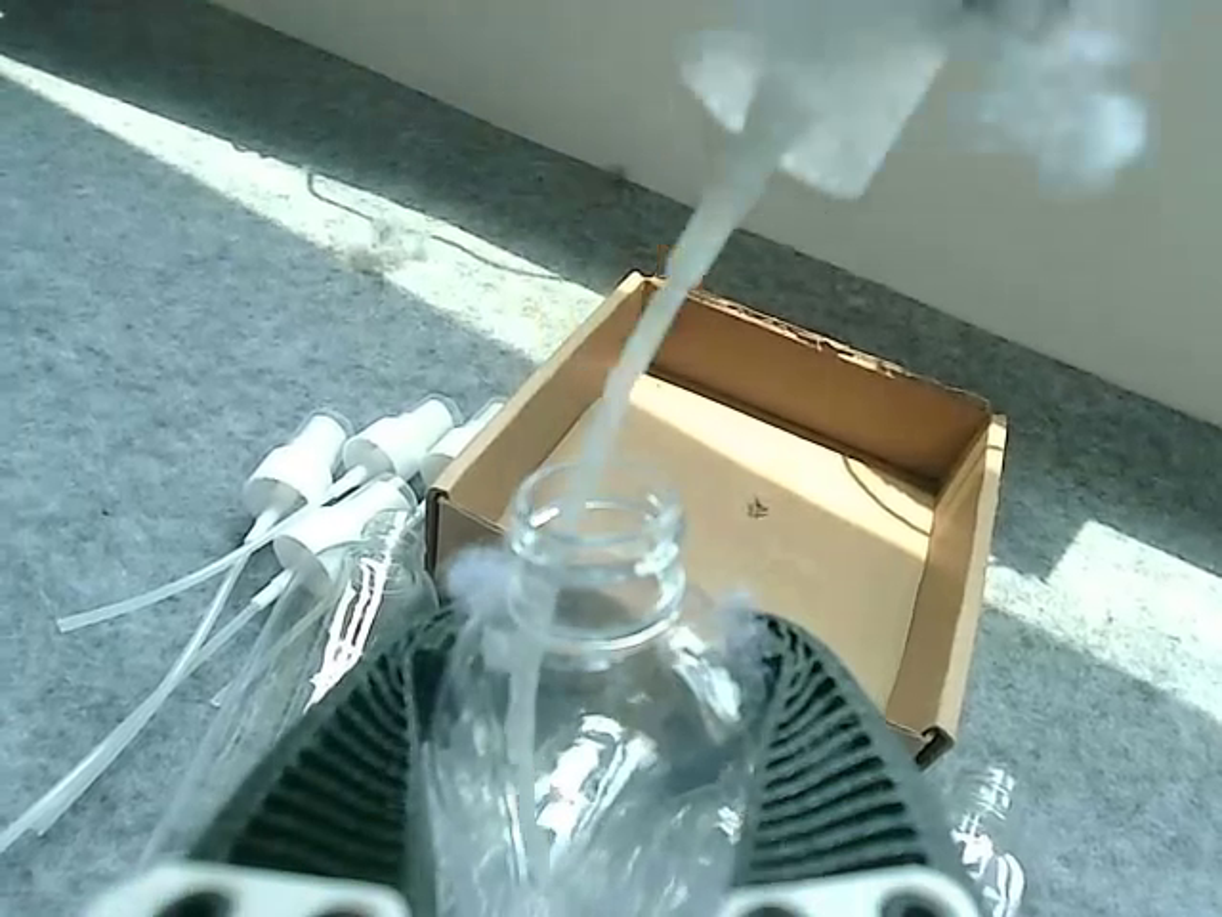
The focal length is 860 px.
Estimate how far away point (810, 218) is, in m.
0.46
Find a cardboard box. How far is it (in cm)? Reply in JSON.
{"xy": [833, 476], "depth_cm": 33.9}
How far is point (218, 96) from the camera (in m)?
0.49
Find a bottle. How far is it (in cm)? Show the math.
Position in the image: (554, 788)
Edges: (440, 690), (760, 690)
Size in pixels = 760 - 440 = 320 px
Actual size ~ 3.9 cm
Distance = focal length * actual size / size in pixels = 860 * 3.9 / 320 = 10.5 cm
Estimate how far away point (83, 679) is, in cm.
22.7
